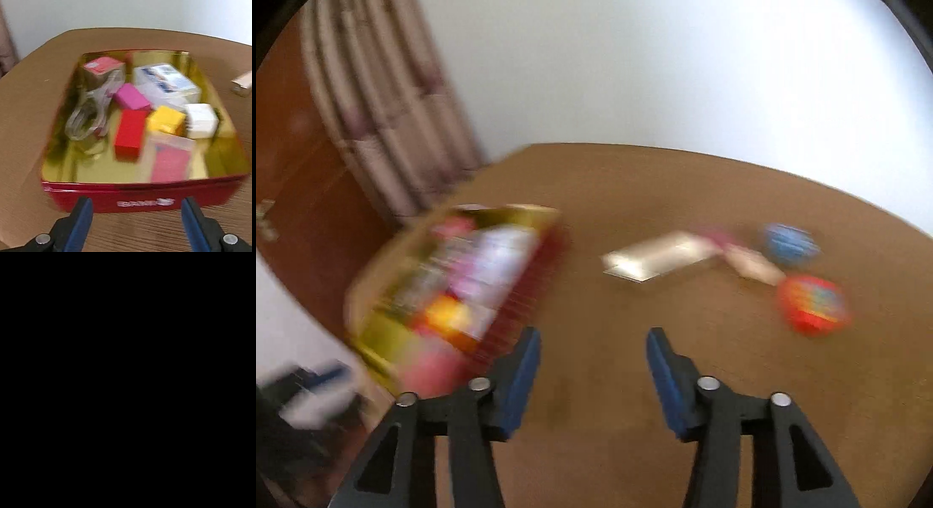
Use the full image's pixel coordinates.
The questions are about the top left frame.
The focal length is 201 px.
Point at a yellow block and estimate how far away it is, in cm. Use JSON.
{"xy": [166, 119], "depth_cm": 19.8}
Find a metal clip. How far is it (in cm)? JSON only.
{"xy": [87, 117], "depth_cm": 23.0}
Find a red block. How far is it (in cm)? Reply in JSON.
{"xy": [129, 136], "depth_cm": 20.2}
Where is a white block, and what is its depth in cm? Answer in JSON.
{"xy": [201, 120], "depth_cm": 19.6}
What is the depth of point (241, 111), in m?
0.248
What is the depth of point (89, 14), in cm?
50.3
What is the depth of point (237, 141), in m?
0.160
